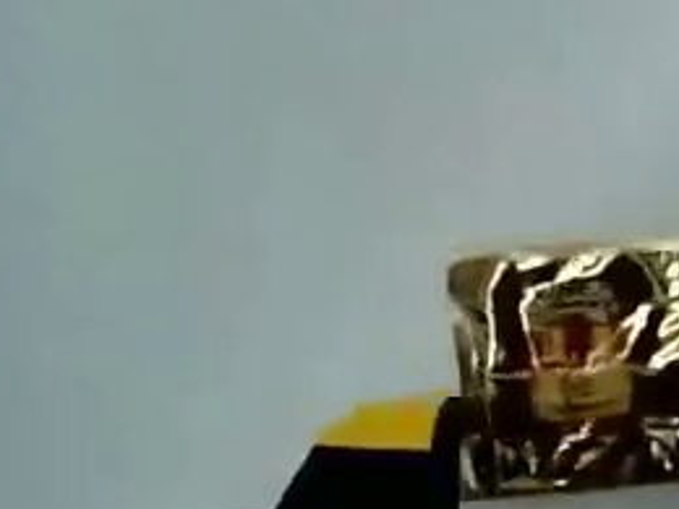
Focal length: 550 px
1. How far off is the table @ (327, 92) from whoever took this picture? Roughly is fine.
Approx. 21 cm
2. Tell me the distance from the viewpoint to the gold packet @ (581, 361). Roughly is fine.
Approx. 12 cm
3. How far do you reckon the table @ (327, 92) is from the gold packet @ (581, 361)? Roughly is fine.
Approx. 14 cm
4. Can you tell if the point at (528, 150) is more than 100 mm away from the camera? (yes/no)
Yes
